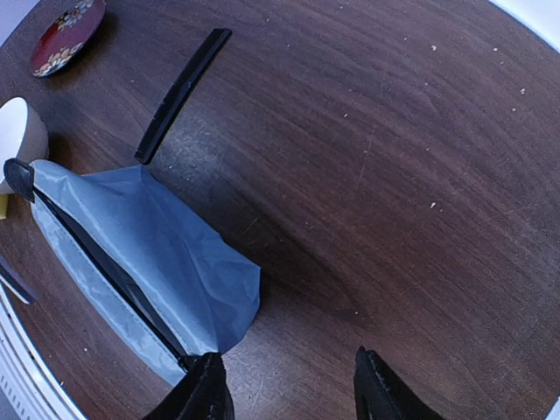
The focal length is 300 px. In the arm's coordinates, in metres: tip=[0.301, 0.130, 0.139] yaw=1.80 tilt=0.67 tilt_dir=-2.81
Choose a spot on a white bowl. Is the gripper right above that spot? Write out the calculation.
White bowl: pixel (30, 140)
Where the gripper would land: (303, 321)
Error right in the image ~ -0.275 m
Error up in the image ~ 0.161 m
Image right, in the arm's axes = (cos(yaw), sin(yaw)) = (cos(1.80), sin(1.80)) = (-0.227, 0.974)
Image up, in the arm's axes = (-sin(yaw), cos(yaw)) = (-0.974, -0.227)
Move = error right * image right + error up * image up = -0.275 * (-0.227, 0.974) + 0.161 * (-0.974, -0.227) = (-0.094, -0.304) m
New position = tip + move = (0.301, 0.130) + (-0.094, -0.304) = (0.207, -0.174) m
Distance to move = sqrt((-0.094)**2 + (-0.304)**2) = 0.318 m
Lined up (within 0.02 m)? 0.318 >= 0.02, so no
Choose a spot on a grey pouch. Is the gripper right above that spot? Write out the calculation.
Grey pouch: pixel (173, 290)
Where the gripper would land: (303, 321)
Error right in the image ~ -0.060 m
Error up in the image ~ 0.024 m
Image right, in the arm's axes = (cos(yaw), sin(yaw)) = (cos(1.80), sin(1.80)) = (-0.227, 0.974)
Image up, in the arm's axes = (-sin(yaw), cos(yaw)) = (-0.974, -0.227)
Move = error right * image right + error up * image up = -0.060 * (-0.227, 0.974) + 0.024 * (-0.974, -0.227) = (-0.010, -0.064) m
New position = tip + move = (0.301, 0.130) + (-0.010, -0.064) = (0.291, 0.066) m
Distance to move = sqrt((-0.010)**2 + (-0.064)**2) = 0.065 m
Lined up (within 0.02 m)? 0.065 >= 0.02, so no
